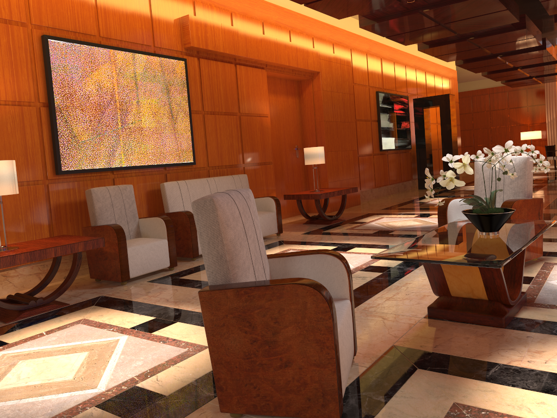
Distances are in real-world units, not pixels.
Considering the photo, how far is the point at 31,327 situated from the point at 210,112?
13.7 ft

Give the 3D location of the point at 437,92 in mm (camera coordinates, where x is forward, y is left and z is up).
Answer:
(15440, -5079, 3102)

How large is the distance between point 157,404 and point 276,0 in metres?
7.63

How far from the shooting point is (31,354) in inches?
120

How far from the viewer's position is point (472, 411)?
1995mm

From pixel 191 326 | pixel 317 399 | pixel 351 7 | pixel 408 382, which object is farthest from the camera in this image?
pixel 351 7

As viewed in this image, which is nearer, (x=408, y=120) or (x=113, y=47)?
(x=113, y=47)

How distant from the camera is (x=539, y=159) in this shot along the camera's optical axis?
316 centimetres

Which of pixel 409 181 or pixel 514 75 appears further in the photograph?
pixel 514 75

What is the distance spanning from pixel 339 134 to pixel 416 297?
21.4ft

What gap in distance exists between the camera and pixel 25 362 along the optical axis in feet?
9.59

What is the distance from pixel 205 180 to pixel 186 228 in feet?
3.42

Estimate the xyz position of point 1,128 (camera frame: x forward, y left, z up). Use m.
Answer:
(4.67, 2.69, 0.59)

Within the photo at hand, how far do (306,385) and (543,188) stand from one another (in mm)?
10766

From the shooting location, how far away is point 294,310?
1932 millimetres

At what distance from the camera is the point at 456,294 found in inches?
124

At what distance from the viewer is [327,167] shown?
30.9ft

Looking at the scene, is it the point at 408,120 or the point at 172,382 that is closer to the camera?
the point at 172,382

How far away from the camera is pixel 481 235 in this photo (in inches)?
127

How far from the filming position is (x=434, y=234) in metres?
3.38

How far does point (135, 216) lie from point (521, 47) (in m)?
9.97

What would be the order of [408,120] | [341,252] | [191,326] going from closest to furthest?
1. [191,326]
2. [341,252]
3. [408,120]

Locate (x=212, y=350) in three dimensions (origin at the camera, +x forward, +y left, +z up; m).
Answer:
(2.04, 0.28, -0.68)
